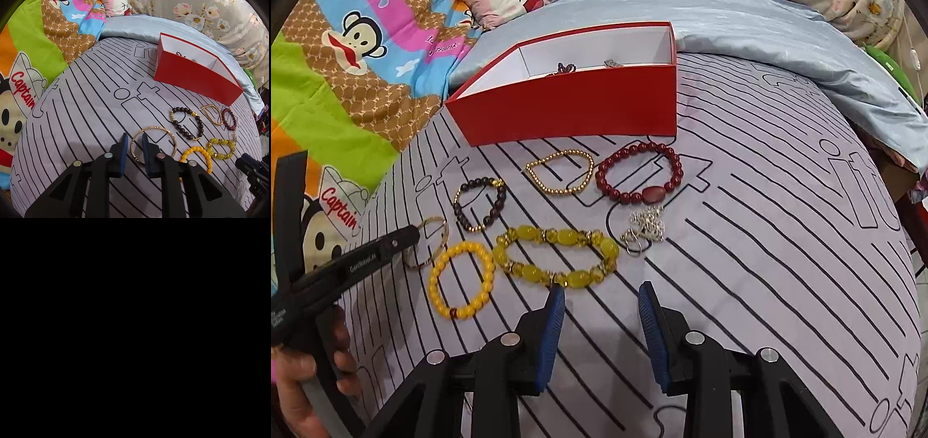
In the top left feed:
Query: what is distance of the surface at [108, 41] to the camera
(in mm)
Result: Its depth is about 294 millimeters.
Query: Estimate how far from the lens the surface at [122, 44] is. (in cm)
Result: Roughly 28.9 centimeters.
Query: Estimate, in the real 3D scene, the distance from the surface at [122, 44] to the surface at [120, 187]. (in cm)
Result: approx 36.2 centimeters
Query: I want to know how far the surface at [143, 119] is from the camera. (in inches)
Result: Maybe 5.7 inches.
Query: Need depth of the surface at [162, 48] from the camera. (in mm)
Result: Maybe 149 millimeters.
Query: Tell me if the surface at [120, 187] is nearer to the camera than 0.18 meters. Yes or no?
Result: yes
